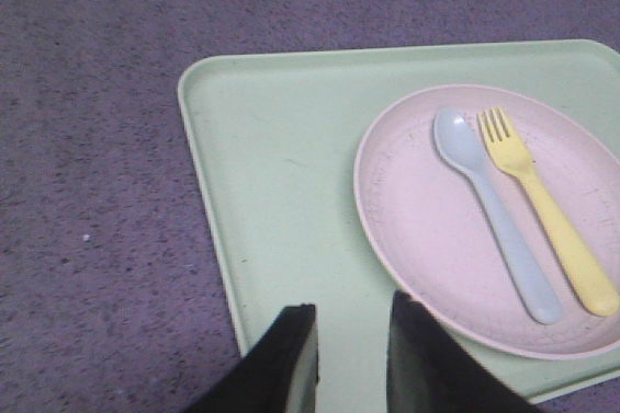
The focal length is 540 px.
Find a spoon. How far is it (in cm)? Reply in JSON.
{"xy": [459, 147], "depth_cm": 36.5}
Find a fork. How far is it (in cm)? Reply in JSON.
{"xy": [596, 291], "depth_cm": 32.2}
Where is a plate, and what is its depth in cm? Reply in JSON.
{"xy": [423, 216], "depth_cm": 33.8}
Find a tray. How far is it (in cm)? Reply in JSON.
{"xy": [277, 122], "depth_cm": 35.7}
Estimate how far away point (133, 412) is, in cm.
24.7
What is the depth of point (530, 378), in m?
0.30
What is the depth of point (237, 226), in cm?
30.8
